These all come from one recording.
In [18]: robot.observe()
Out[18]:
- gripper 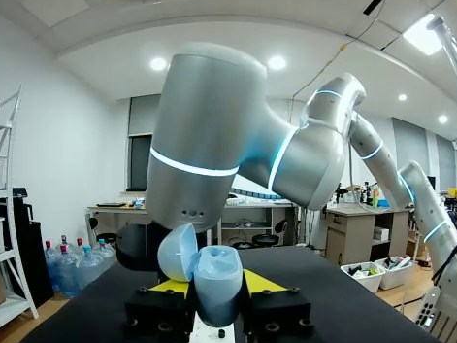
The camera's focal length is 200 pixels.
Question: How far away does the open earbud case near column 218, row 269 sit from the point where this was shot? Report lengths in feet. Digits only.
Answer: 0.3

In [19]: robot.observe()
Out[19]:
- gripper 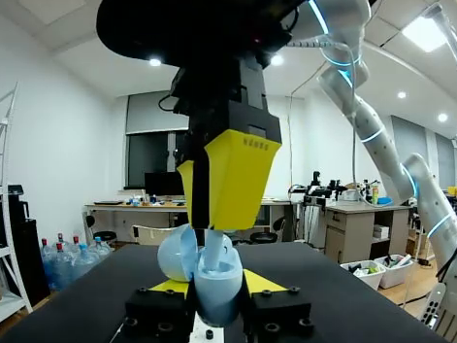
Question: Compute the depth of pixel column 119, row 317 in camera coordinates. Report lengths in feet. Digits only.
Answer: 0.8

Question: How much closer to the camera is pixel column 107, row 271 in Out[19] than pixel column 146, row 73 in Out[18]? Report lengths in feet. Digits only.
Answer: 6.3

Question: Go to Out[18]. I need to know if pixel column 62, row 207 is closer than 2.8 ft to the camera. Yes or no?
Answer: no

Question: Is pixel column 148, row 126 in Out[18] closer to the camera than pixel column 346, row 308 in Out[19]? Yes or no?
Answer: no

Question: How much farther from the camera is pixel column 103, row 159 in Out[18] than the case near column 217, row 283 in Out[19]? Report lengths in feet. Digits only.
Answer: 8.7

